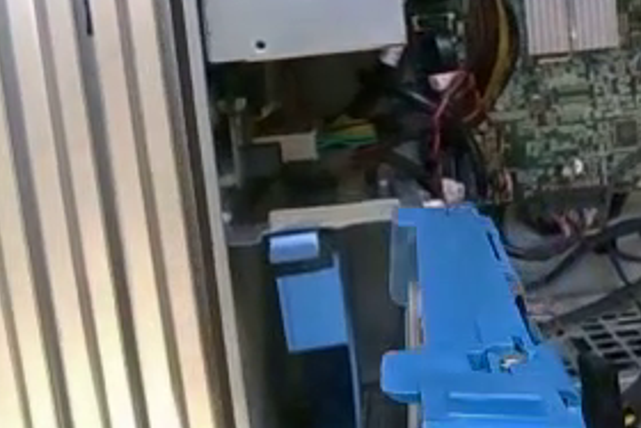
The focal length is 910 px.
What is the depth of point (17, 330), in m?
0.478
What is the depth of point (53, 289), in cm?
47.9
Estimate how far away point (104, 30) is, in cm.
47.1
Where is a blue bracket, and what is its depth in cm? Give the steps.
Position in the image: (303, 259)
Edges: (288, 352), (351, 339)
Size in pixels = sqrt((351 - 288)^2 + (352 - 339)^2) = 64 px
Actual size ≈ 2.2 cm
Depth = focal length * actual size / size in pixels = 910 * 2.2 / 64 = 31.3 cm
